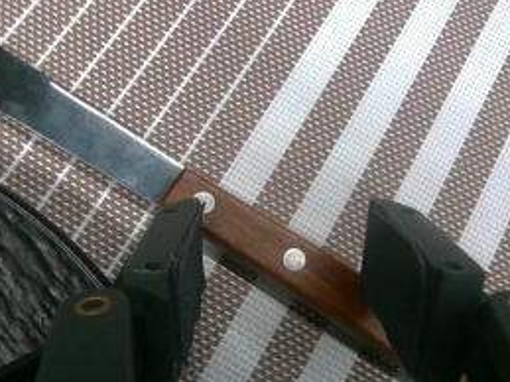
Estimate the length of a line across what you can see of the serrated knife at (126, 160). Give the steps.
Physical span: about 1.3 cm
Edge pixels: (114, 180), (139, 140)
Span in pixels = sqrt((139 - 114)^2 + (180 - 140)^2) = 47 px
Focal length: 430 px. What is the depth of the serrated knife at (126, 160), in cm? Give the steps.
Distance from the camera = focal length * physical span / span in pixels = 430 * 1.3 / 47 = 11.9 cm
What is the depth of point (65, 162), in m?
0.118
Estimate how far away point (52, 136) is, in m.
0.118
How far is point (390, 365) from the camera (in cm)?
11.7
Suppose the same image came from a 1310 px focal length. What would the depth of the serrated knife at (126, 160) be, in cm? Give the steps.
Distance from the camera = focal length * physical span / span in pixels = 1310 * 1.3 / 47 = 36.2 cm
